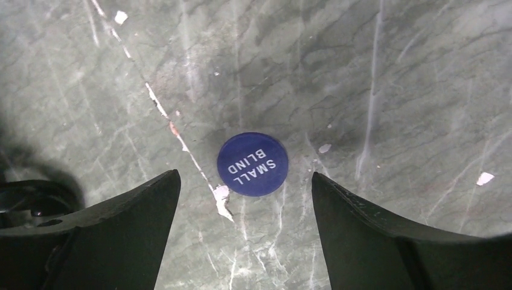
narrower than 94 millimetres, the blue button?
Yes
